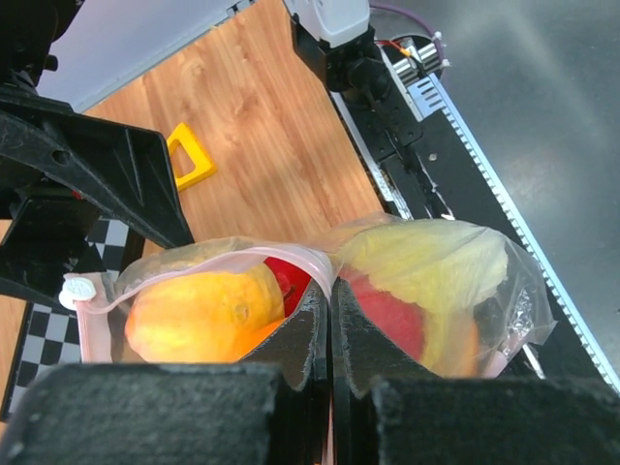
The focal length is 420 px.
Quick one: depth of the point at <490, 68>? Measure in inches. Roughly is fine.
20 inches.

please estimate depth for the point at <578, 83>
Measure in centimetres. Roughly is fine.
46 centimetres.

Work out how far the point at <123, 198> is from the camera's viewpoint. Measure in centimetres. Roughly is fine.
23 centimetres.

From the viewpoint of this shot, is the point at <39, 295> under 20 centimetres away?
No.

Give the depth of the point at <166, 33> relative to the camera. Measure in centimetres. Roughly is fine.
73 centimetres.

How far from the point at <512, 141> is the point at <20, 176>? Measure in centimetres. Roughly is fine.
47 centimetres.

